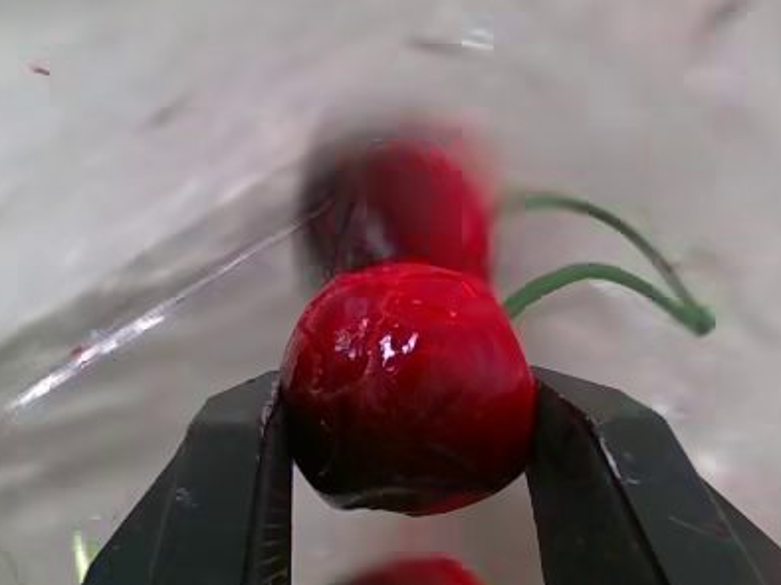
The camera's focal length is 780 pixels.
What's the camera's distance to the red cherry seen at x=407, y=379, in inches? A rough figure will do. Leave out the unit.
3
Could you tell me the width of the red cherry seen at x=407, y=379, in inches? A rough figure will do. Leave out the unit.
1
